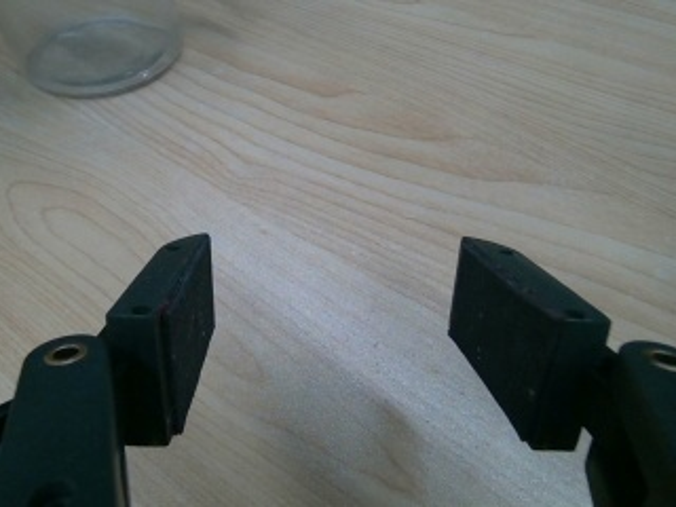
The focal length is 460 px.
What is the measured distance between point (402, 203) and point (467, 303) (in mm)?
79

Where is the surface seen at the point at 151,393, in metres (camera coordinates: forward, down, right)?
(0.070, 0.022, -0.029)

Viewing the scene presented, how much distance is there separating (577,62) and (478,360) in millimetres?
203

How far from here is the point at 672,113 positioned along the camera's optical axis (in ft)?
0.706

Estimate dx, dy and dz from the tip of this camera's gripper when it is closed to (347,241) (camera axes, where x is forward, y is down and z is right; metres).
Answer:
(0.047, -0.010, 0.005)

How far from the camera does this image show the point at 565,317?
0.072 metres

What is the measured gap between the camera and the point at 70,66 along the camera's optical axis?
0.620 ft

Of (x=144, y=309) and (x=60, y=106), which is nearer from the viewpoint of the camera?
(x=144, y=309)

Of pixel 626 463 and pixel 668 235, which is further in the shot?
pixel 668 235

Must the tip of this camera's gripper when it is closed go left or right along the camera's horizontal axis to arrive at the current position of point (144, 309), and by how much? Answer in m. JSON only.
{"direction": "left", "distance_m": 0.028}

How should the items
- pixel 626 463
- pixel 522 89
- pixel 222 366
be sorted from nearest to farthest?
pixel 626 463
pixel 222 366
pixel 522 89

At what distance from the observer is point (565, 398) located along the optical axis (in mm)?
76

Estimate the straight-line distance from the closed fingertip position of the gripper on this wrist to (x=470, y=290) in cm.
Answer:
3.3

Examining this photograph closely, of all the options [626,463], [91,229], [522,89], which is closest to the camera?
[626,463]

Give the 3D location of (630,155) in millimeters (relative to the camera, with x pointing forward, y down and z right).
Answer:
(197, -40, 118)

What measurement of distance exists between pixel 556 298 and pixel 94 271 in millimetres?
133

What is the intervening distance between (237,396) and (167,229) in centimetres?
6.6

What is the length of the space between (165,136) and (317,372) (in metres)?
0.118

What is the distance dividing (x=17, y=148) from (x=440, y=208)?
0.169 metres

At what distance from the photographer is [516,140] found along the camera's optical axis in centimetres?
19.7

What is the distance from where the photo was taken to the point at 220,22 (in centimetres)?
24.1

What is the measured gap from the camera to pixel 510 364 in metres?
0.084

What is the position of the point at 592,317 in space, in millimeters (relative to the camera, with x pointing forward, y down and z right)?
(72, 10, 38)

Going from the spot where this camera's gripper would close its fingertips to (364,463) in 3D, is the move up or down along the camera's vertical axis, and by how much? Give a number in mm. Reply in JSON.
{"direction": "down", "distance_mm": 47}

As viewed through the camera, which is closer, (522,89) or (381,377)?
(381,377)

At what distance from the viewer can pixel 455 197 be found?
175 mm

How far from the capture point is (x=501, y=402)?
86 mm
